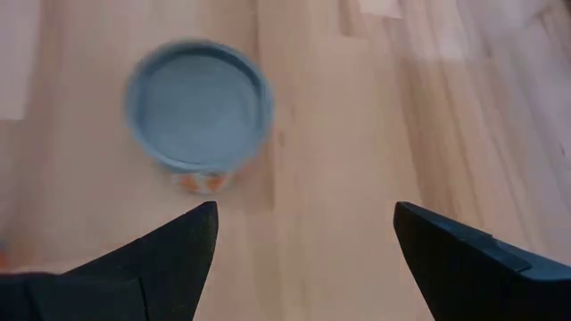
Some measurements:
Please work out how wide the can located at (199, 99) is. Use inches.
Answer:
2.6 inches
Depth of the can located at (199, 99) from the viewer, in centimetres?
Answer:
13.7 centimetres
